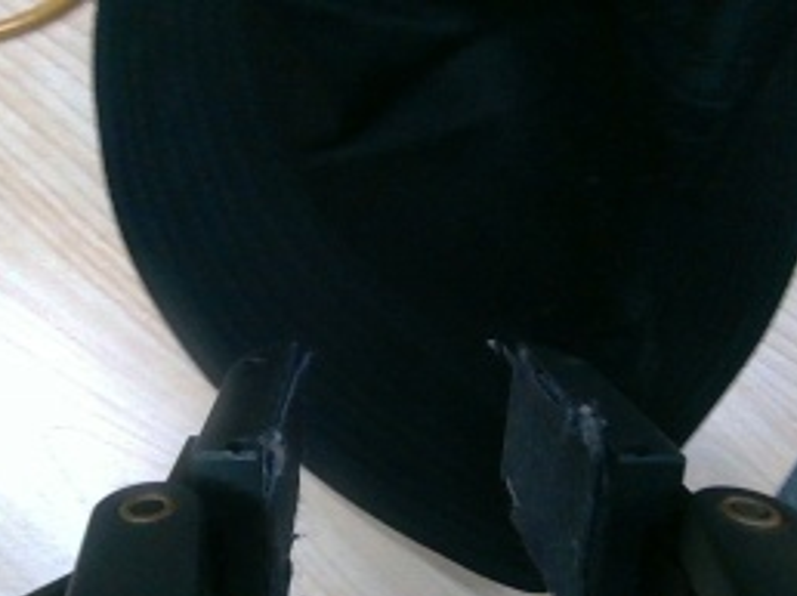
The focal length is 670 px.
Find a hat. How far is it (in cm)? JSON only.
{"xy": [424, 177], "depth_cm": 21.9}
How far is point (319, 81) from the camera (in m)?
0.219
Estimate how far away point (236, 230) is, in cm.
21.4
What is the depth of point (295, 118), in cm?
21.9
